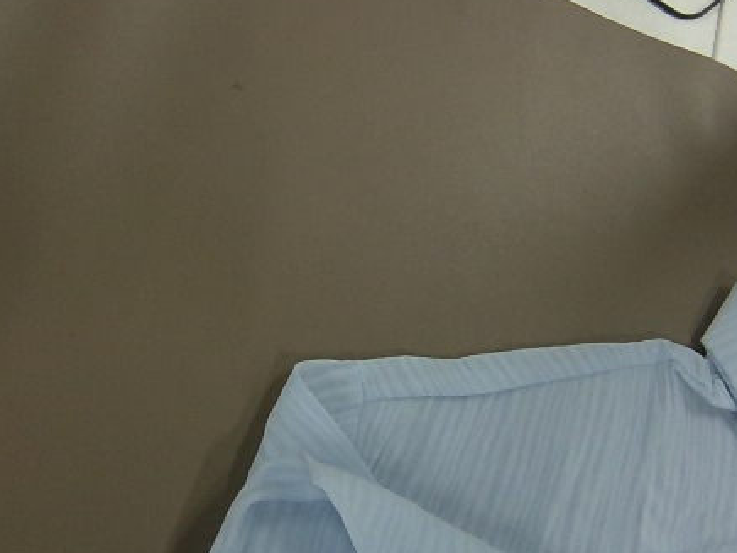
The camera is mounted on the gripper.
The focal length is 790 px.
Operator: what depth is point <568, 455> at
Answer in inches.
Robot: 12.5 inches
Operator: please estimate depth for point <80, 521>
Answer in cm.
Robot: 25.6 centimeters
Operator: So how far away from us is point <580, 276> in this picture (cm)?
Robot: 34.3 centimeters
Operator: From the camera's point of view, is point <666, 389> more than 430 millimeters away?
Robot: no
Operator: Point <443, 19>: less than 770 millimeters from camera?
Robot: yes
